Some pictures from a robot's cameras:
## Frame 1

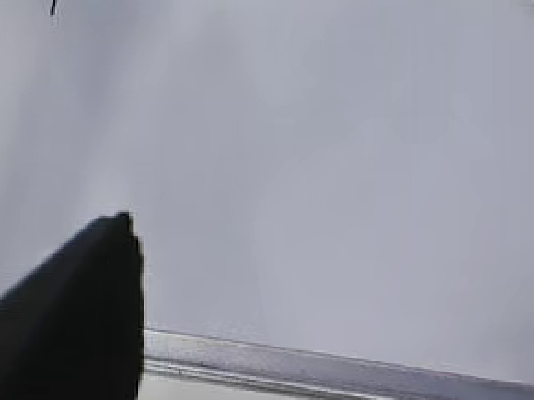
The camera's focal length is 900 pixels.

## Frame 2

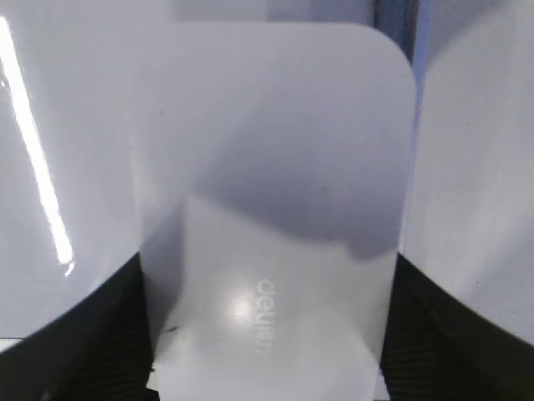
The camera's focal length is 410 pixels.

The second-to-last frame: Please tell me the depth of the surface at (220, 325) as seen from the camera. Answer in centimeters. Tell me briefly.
40.9 cm, roughly.
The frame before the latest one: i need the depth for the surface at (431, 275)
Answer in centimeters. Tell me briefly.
Somewhere near 38.2 cm.
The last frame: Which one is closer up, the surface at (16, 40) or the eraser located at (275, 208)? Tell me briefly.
Closer: the eraser located at (275, 208)
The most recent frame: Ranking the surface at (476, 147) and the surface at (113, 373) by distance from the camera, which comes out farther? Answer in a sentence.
The more distant is the surface at (476, 147).
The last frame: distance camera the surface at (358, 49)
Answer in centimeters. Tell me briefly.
8.9 cm from the camera.
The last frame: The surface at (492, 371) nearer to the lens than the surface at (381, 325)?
Yes.
